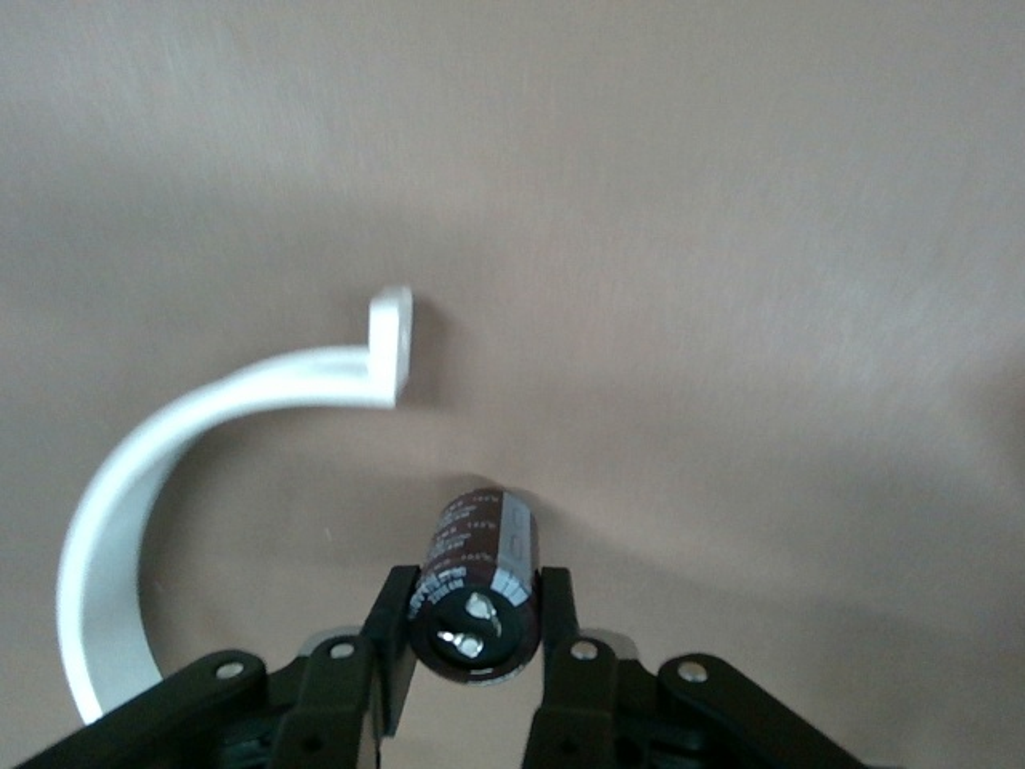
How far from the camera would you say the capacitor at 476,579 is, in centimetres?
12.8 cm
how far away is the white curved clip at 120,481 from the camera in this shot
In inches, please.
6.3 in
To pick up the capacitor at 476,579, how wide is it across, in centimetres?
2.6 cm
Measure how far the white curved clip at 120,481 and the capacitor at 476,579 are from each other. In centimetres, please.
10.0 cm
